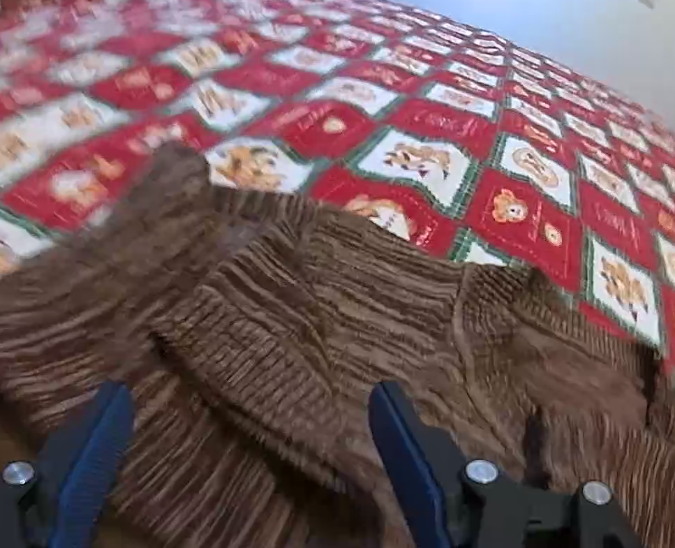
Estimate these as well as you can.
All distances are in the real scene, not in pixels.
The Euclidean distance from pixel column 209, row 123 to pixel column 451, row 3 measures 1.433 meters.
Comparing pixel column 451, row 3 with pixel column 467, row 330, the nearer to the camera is pixel column 467, row 330.
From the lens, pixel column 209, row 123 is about 0.272 meters away.
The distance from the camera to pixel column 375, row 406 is 0.108 meters.
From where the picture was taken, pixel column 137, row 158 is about 0.230 meters away.
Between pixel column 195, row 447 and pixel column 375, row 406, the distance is 0.053 meters.
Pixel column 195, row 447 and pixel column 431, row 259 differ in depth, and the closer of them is pixel column 195, row 447.
